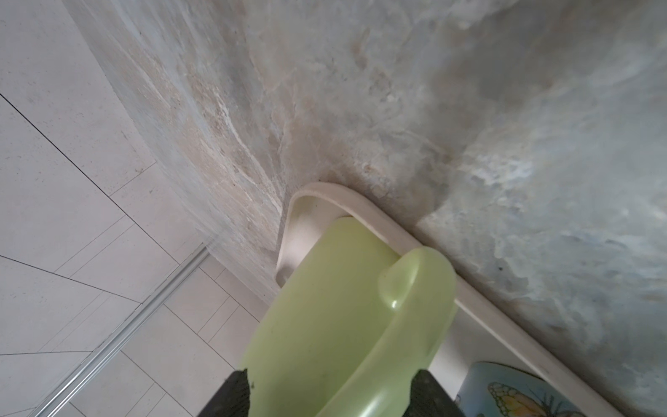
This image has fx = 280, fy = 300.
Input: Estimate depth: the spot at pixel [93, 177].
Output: Close to 369 mm.
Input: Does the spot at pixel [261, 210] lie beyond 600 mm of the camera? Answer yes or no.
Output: no
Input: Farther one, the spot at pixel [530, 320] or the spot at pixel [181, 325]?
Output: The spot at pixel [181, 325] is the farther one.
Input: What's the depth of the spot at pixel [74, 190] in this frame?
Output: 356 mm from the camera.
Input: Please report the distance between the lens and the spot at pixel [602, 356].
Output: 108 mm from the camera.
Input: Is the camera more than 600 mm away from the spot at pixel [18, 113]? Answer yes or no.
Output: no
